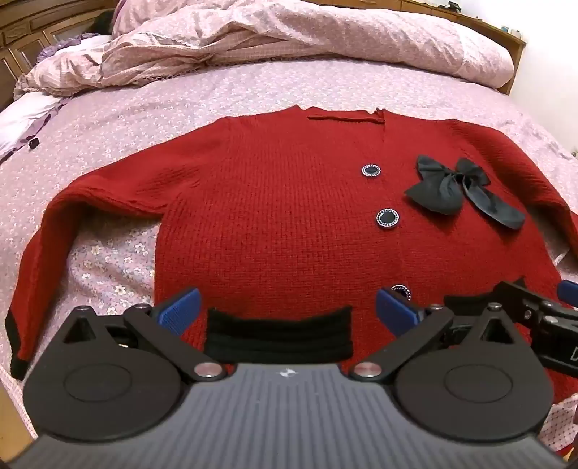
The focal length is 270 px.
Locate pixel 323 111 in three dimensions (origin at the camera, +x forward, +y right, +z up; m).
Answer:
(0.398, 0.055, 0.183)

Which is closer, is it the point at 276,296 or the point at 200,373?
the point at 200,373

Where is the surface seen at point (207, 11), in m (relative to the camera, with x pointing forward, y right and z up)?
(0.598, -0.247, 0.658)

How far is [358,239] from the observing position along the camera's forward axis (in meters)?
0.23

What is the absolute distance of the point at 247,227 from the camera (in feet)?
0.78

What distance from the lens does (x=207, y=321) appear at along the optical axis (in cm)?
20.5

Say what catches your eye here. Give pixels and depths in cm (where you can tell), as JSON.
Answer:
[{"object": "black pocket band", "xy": [280, 335]}, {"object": "rumpled pink duvet", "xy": [289, 39], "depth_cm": 58.5}]

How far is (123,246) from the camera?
230mm

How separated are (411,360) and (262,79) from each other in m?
0.60

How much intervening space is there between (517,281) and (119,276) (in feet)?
1.30

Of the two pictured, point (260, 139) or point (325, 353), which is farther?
point (260, 139)

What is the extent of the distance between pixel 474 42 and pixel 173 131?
101.7 centimetres

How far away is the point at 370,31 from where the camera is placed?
577 millimetres

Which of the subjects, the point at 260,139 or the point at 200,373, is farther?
the point at 260,139

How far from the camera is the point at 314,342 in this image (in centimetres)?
20.2

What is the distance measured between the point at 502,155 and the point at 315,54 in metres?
0.57

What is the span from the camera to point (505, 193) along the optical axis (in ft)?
0.90

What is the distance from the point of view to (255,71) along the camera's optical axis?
564 millimetres
